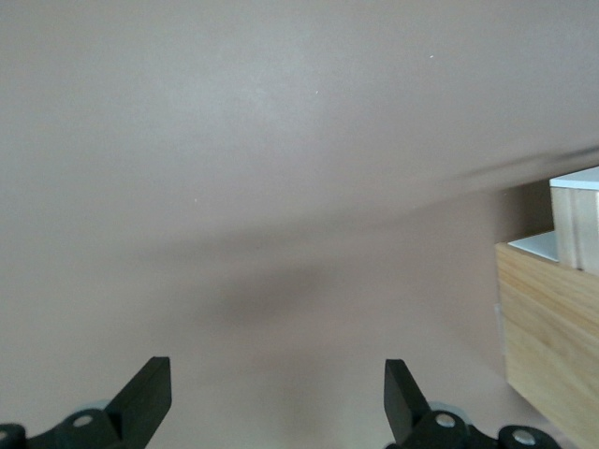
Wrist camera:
point (210, 246) observed depth	51.0 centimeters
point (216, 159) observed depth	48.7 centimeters
point (16, 330) observed depth	49.9 centimeters
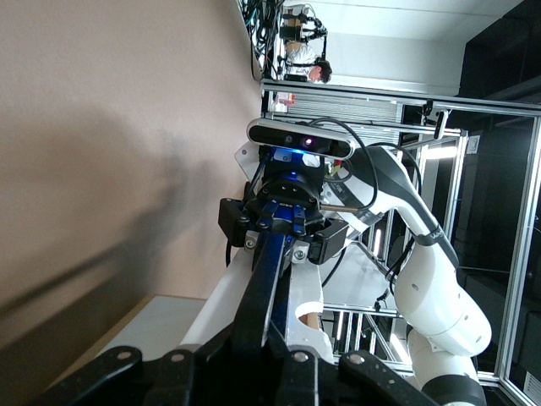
point (301, 326) observed depth	14.6 centimeters
point (76, 385) observed depth	9.1 centimeters
point (90, 65) observed depth	25.1 centimeters
